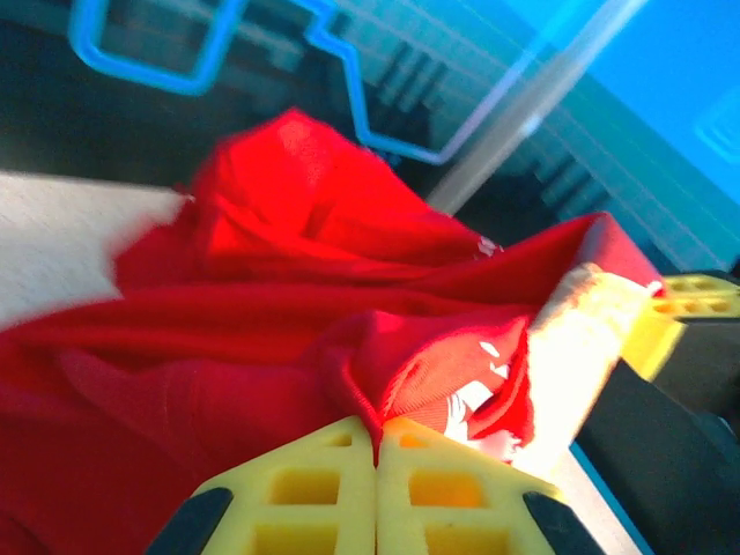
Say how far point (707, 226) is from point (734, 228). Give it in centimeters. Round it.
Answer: Close to 3 centimeters.
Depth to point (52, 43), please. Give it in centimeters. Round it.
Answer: It's 40 centimeters away.
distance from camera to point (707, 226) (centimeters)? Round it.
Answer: Estimated at 64 centimeters.
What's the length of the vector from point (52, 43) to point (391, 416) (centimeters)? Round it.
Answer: Around 48 centimeters.
